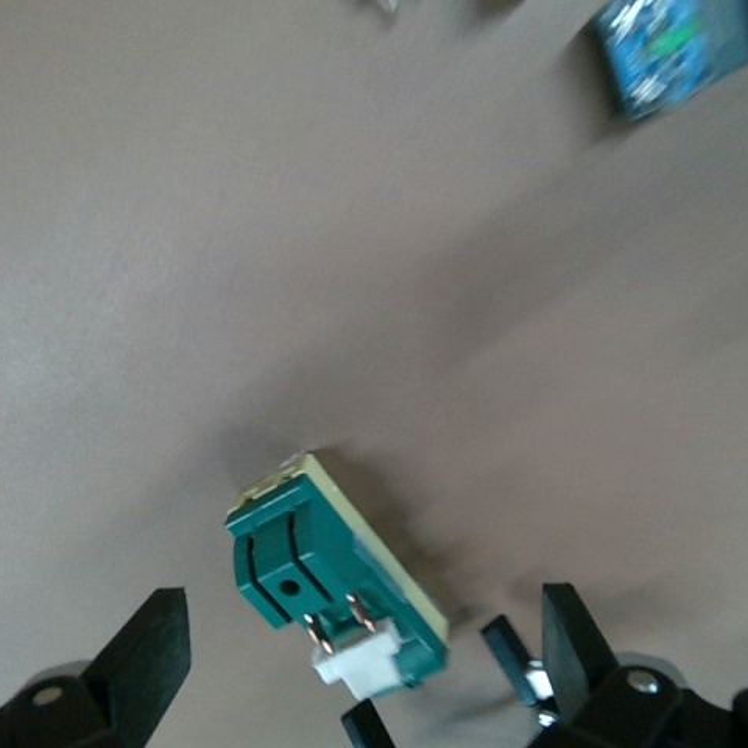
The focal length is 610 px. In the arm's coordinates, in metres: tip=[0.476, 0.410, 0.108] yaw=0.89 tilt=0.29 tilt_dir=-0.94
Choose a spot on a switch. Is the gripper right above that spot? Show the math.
Switch: at (334, 585)
Going straight down, the gripper lands at: (396, 417)
Offset right in the image ≈ -0.023 m
Offset up in the image ≈ -0.053 m
Image right, in the arm's axes = (cos(yaw), sin(yaw)) = (cos(0.89), sin(0.89)) = (0.629, 0.777)
Image up, in the arm's axes = (-sin(yaw), cos(yaw)) = (-0.777, 0.629)
Move = offset right * image right + offset up * image up = -0.023 * (0.629, 0.777) + (-0.053) * (-0.777, 0.629) = (0.027, -0.051) m
New position = tip + move = (0.476, 0.410) + (0.027, -0.051) = (0.503, 0.359) m
Distance to move = sqrt(0.027^2 + (-0.051)^2) = 0.058 m
Lined up (within 0.02 m)? 0.058 >= 0.02, so no
